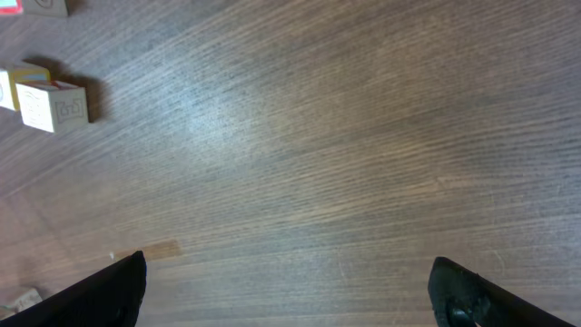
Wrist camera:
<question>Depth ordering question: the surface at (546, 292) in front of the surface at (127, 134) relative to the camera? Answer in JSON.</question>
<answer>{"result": true}</answer>
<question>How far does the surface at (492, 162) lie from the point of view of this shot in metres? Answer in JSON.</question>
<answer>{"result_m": 0.165}</answer>
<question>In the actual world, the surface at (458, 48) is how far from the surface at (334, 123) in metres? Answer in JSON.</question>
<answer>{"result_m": 0.076}</answer>
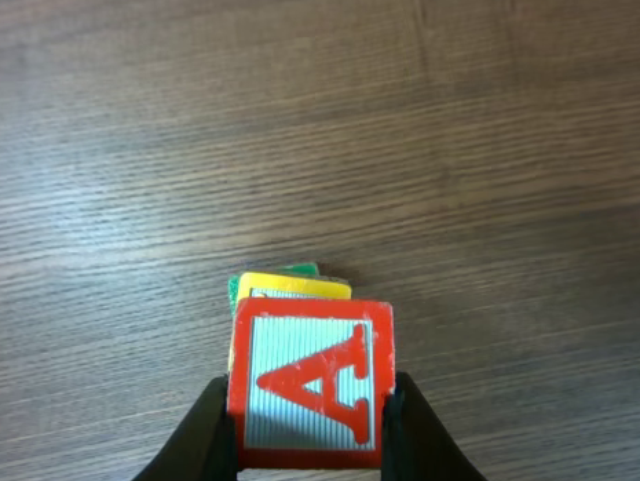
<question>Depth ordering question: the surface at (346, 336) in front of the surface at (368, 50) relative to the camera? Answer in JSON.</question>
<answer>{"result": true}</answer>
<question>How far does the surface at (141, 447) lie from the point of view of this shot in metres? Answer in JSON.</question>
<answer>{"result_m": 0.177}</answer>
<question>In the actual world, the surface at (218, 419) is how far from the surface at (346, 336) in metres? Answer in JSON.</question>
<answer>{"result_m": 0.028}</answer>
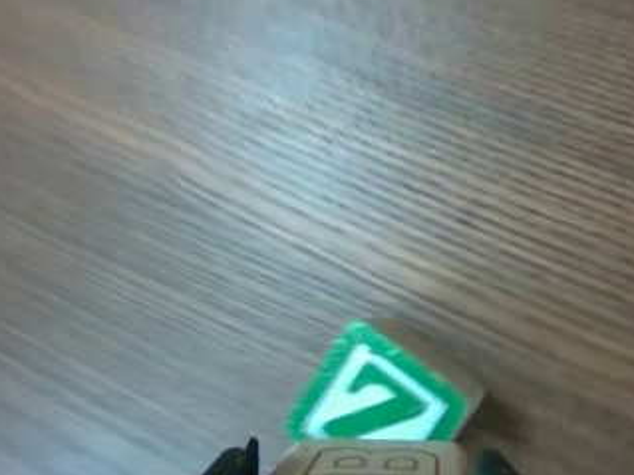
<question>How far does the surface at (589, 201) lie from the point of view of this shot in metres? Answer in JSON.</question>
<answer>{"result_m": 0.149}</answer>
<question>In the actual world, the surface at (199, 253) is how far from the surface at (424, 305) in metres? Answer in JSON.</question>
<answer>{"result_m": 0.065}</answer>
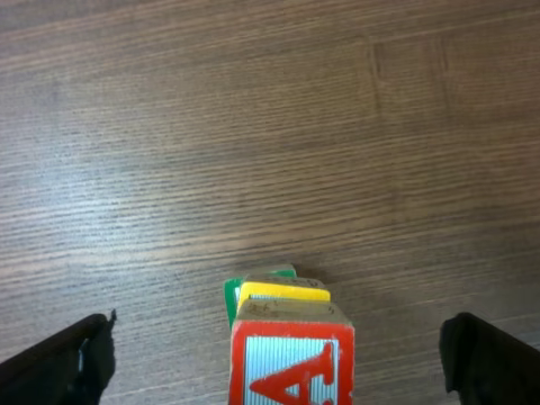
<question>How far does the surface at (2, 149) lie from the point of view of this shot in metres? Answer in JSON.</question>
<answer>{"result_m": 0.188}</answer>
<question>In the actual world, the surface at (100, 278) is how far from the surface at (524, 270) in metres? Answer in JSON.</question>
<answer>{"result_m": 0.211}</answer>
